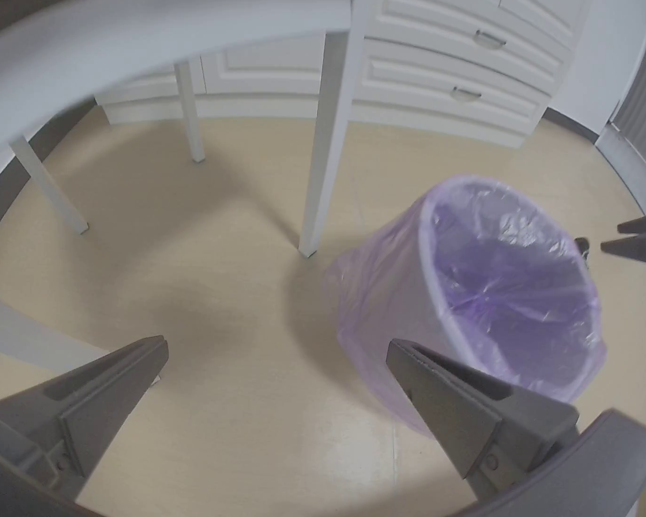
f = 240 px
**Question:** distance from the surface at (72, 80) to the surface at (170, 218)?
Options: 956 mm | 203 mm | 441 mm
**Answer:** 441 mm

**Question:** Determine whether the surface at (431, 397) is positioned farther from the camera than the surface at (433, 340).
Options: Yes | No
**Answer:** No

**Question:** Find the distance between the surface at (279, 253) and the camera.
Options: 832 mm | 433 mm | 1599 mm | 3071 mm
**Answer:** 433 mm

**Question:** Depth-wise, the surface at (398, 203) or the surface at (170, 218): which comes first?
Options: the surface at (170, 218) | the surface at (398, 203)
**Answer:** the surface at (170, 218)

**Question:** camera-to-surface at (361, 227) minus camera-to-surface at (72, 80)?
Options: 451 mm | 766 mm | 1299 mm
**Answer:** 451 mm

